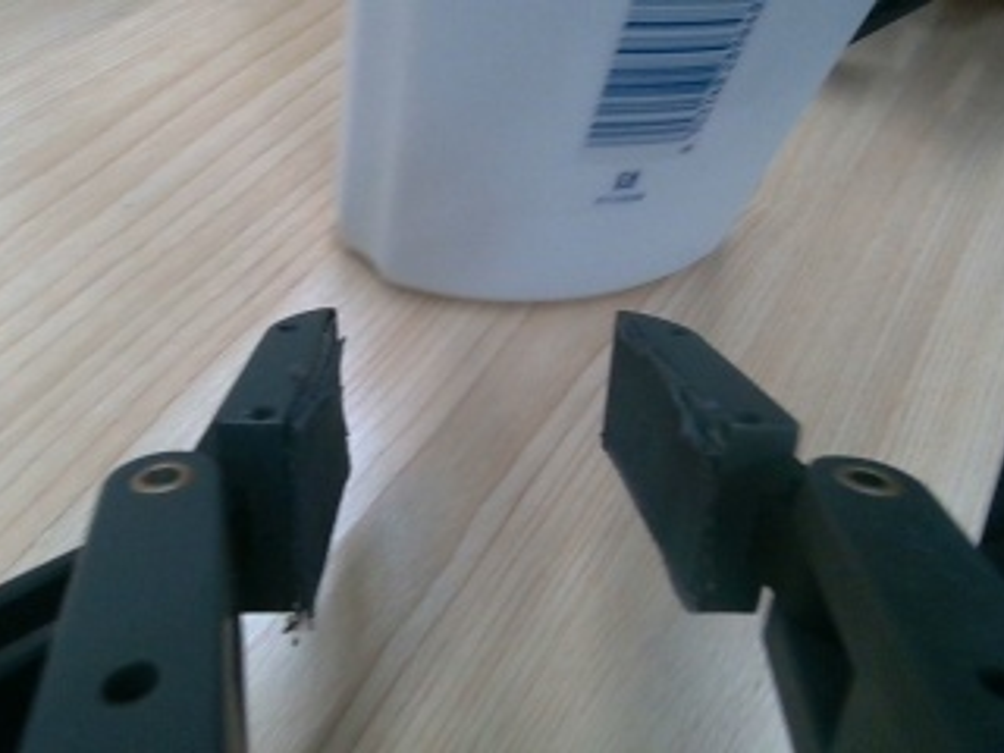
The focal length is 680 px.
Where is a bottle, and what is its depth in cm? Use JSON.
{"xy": [569, 127], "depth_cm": 12.4}
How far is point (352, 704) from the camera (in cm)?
12.3
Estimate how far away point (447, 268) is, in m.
0.157
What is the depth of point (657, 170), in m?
0.139
